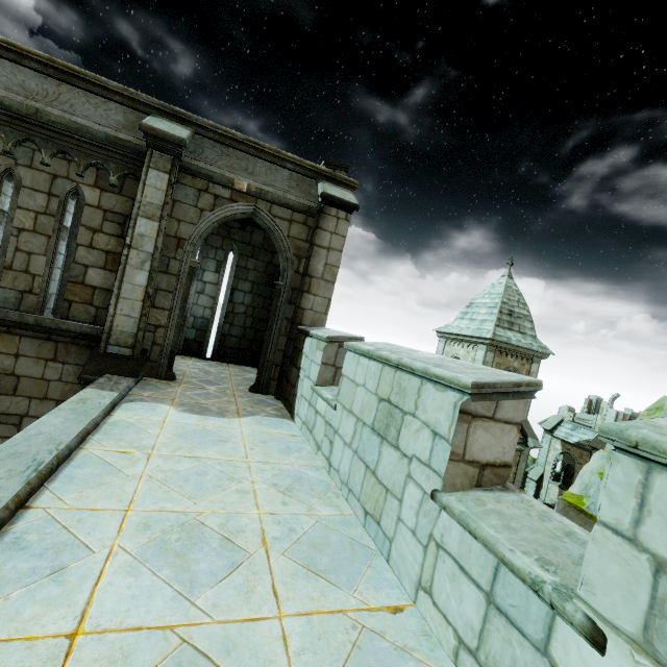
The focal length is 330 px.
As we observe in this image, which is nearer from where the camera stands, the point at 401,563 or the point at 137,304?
the point at 401,563

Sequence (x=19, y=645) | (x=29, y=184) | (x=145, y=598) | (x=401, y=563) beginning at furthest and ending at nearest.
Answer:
(x=29, y=184) → (x=401, y=563) → (x=145, y=598) → (x=19, y=645)

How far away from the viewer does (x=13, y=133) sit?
19.1ft

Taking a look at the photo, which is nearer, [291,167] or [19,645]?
[19,645]

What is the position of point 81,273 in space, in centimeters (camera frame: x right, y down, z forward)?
(-480, -114, 636)

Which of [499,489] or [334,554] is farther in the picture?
[334,554]

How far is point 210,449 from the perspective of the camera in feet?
13.5

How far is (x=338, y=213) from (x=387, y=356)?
4.88 metres

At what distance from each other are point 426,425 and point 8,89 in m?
8.52

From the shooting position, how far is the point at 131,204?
6531 millimetres

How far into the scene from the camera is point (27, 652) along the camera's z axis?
1.56 metres

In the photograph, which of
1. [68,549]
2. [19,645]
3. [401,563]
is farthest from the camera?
[401,563]

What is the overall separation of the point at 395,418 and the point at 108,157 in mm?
7050

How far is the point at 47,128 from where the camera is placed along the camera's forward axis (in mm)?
5852

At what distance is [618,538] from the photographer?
1408 millimetres

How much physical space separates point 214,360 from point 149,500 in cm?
757

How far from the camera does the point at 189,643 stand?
1.77 meters

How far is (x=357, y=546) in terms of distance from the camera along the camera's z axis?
114 inches

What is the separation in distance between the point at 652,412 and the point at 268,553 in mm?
17939

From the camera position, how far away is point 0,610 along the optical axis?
1720mm

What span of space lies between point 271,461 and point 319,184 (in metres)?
5.75

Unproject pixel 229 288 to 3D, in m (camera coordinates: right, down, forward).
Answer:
(-3.16, -1.38, 10.16)

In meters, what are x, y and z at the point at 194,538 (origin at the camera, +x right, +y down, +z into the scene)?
(-1.06, 1.57, 2.55)
